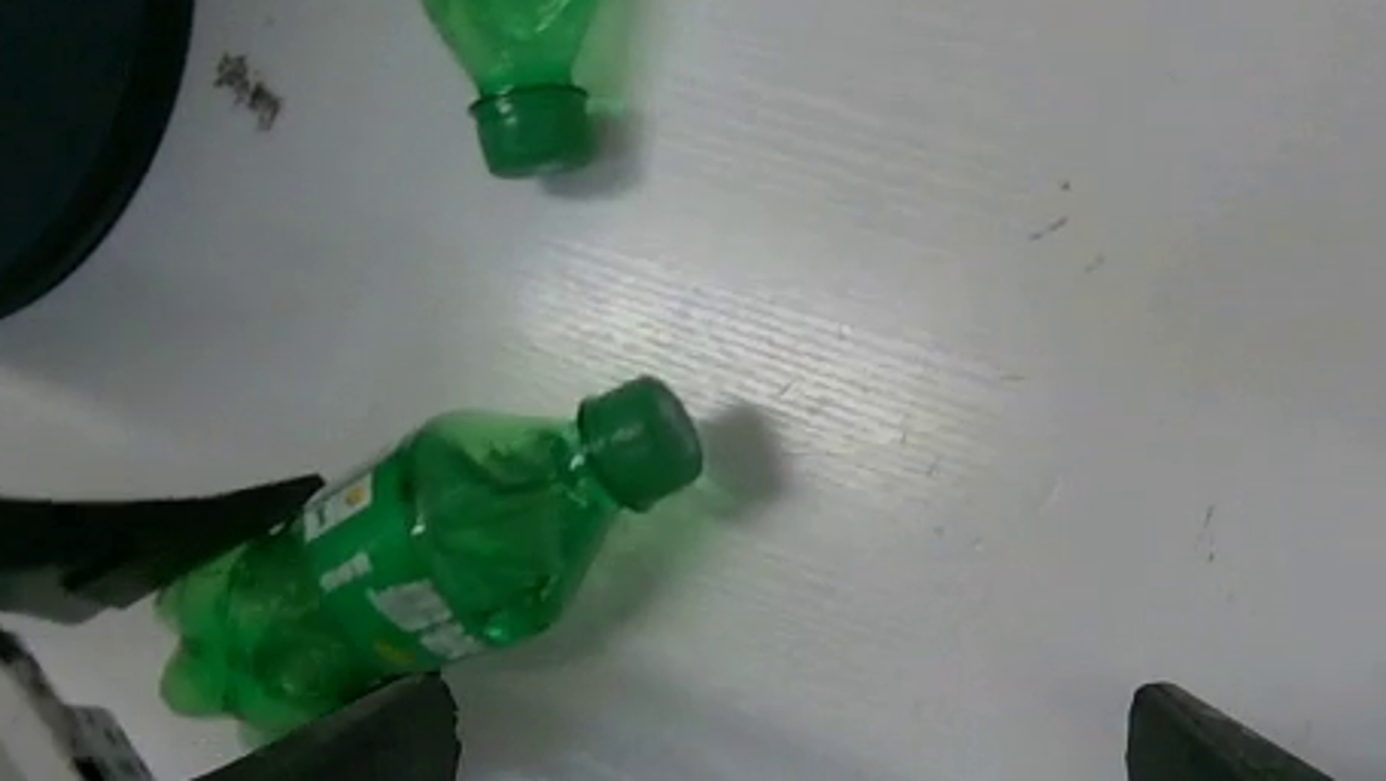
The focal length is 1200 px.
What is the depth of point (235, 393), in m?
0.382
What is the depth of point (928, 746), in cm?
32.0
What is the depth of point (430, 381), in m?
0.360
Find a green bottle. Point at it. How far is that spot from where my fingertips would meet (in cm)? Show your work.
Where the fingertips would meet: pixel (785, 707), depth ≈ 14.9 cm
Green bottle: pixel (445, 554), depth ≈ 29.3 cm
Forward = object depth - fingertip depth = 29.3 - 14.9 = 14.4 cm
Right of the fingertips ≈ -8.9 cm
Down from the fingertips ≈ -1.9 cm
Straight-line distance = √(forward² + right² + down²) = √(14.4² + (-8.9)² + (-1.9)²) = 17.0 cm
